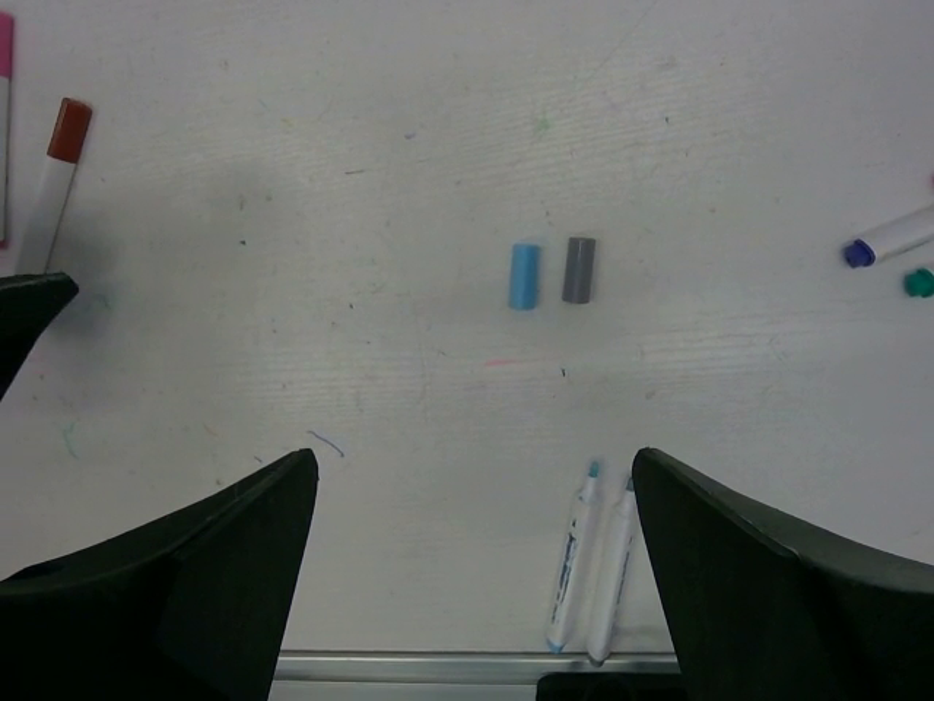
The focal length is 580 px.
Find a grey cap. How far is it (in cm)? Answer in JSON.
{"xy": [581, 249], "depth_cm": 26.3}
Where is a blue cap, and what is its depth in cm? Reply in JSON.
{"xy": [857, 254], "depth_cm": 24.8}
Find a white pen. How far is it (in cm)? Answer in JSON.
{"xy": [572, 573], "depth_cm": 31.1}
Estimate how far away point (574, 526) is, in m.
0.305
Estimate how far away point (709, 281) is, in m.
0.265
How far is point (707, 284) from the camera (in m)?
0.265
